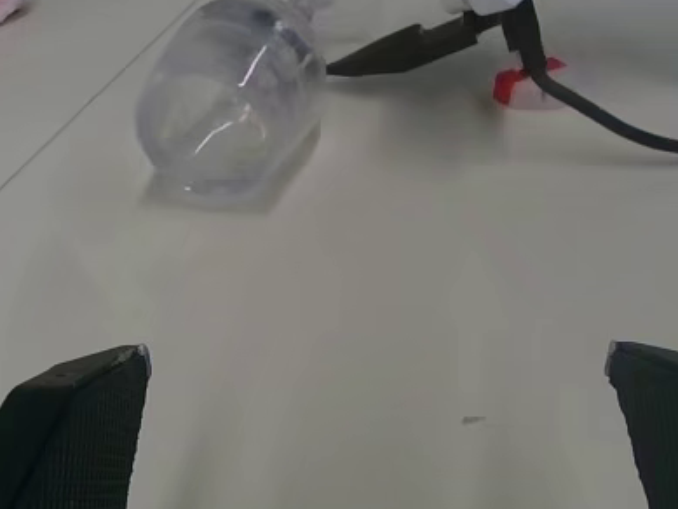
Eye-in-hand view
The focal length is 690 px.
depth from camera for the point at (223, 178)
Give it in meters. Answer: 0.317 m.
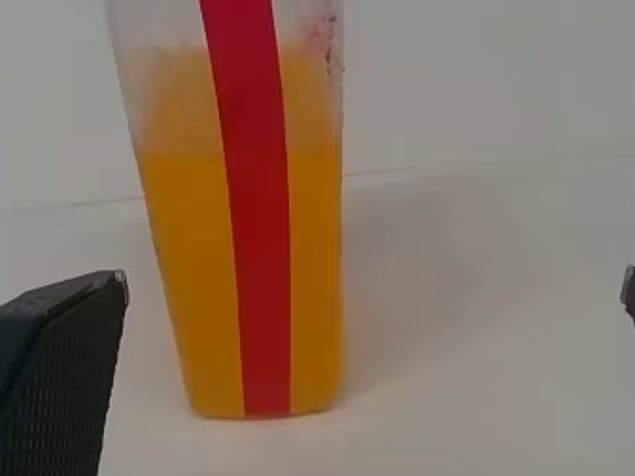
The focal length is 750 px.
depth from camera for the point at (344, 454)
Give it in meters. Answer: 0.197 m.
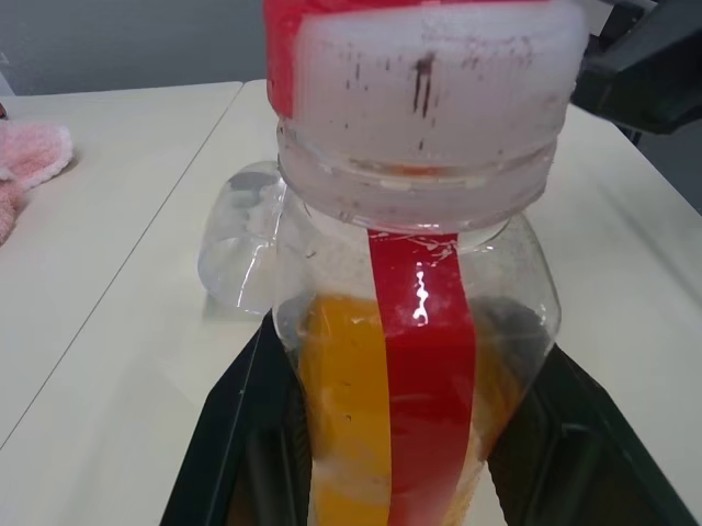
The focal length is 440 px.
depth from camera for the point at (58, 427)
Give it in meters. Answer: 0.221 m.
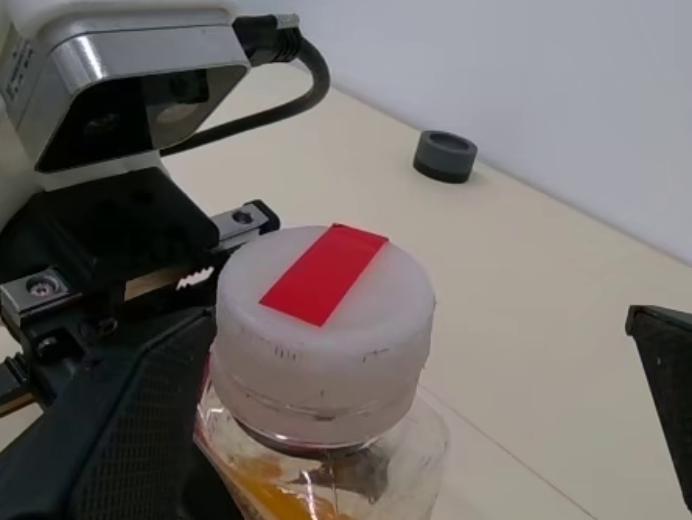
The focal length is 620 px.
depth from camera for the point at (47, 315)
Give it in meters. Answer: 0.137 m.
